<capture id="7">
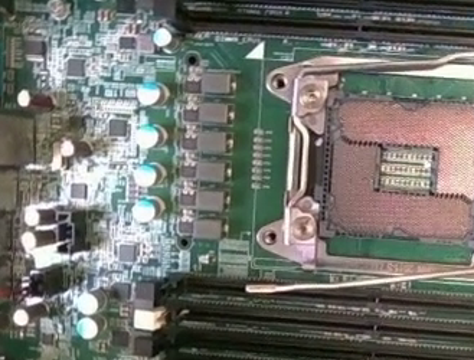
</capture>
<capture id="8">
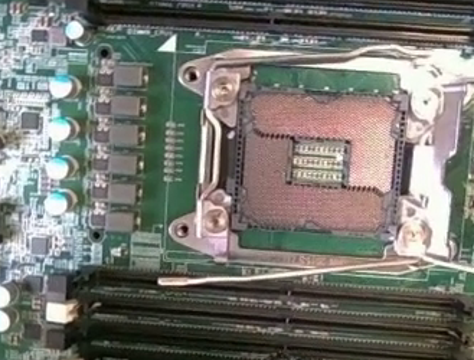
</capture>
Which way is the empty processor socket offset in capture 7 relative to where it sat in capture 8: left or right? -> Right.
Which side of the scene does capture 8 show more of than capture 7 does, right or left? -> Right.
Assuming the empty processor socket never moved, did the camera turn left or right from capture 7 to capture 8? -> Right.
